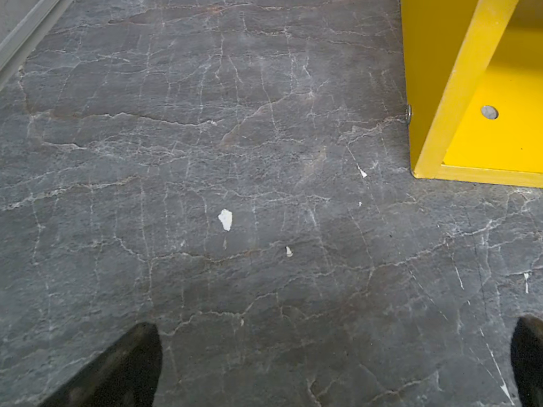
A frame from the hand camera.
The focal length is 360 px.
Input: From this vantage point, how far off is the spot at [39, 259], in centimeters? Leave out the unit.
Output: 18.4
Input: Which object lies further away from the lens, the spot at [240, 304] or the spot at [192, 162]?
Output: spot at [192, 162]
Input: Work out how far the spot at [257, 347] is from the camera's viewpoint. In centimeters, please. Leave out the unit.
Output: 15.5
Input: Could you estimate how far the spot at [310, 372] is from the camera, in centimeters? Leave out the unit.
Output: 14.9
